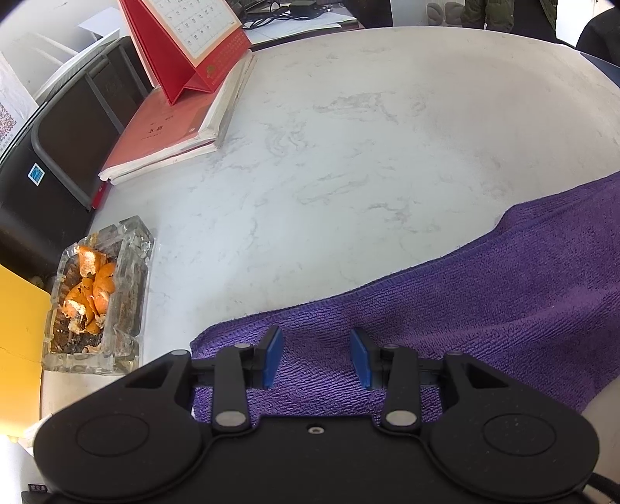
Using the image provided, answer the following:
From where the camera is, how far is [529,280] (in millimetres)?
145

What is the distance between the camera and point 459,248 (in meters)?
0.177

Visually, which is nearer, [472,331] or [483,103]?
[472,331]

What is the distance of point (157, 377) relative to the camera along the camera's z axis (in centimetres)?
7.5

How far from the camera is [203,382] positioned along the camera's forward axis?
0.089 m

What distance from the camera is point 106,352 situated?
6.39 inches

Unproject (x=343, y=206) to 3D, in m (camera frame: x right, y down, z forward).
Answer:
(0.020, -0.044, 0.214)

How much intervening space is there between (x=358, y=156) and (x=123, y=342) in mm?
244

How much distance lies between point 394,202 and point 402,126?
3.73 inches

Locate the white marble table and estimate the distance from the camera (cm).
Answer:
(349, 155), 23.7 cm

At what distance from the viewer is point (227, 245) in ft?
0.728

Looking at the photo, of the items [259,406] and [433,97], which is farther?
[433,97]

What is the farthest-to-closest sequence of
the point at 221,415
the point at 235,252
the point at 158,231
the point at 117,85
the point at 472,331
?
the point at 117,85
the point at 158,231
the point at 235,252
the point at 472,331
the point at 221,415

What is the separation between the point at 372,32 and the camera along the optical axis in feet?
1.220

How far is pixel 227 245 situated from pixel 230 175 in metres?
0.082

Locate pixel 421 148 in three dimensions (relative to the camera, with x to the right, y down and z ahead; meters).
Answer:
(0.091, -0.102, 0.225)

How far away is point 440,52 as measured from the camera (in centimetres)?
30.6

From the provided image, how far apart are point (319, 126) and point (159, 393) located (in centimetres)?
27.0
